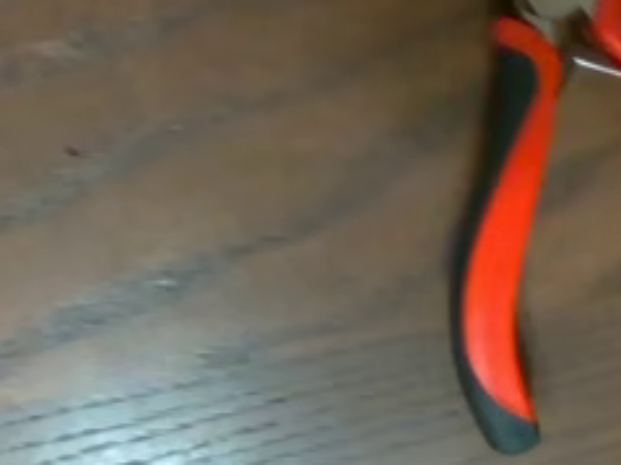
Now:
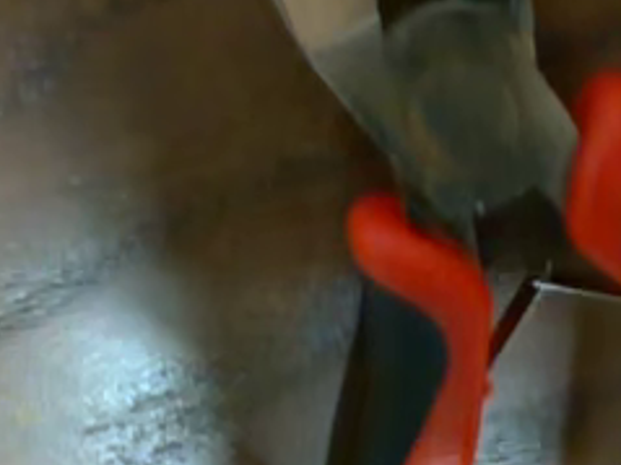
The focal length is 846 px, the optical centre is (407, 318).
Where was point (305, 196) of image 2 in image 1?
[466, 29]
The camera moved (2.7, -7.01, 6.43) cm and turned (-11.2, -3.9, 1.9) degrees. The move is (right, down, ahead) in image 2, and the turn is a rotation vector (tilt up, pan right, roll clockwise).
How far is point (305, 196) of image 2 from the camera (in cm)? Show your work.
Same point in image 1: (466, 29)
Lens distortion: small
Corrected for the turn = (466, 29) rotated by (11.2, 3.9, -1.9) degrees = (519, -178)
Disparity in y = -178 - 196 = -374 px
Pixels from centre = -178 - 318 = -496 px
Depth = (focal length * move down - pixels from centre * move ahead) / disparity = (846 * (-7.01) - (-496) * 6.43) / (-374) = (-5930.46 - (-3189.28)) / (-374) = -2741.18 / (-374) = 7.3 cm
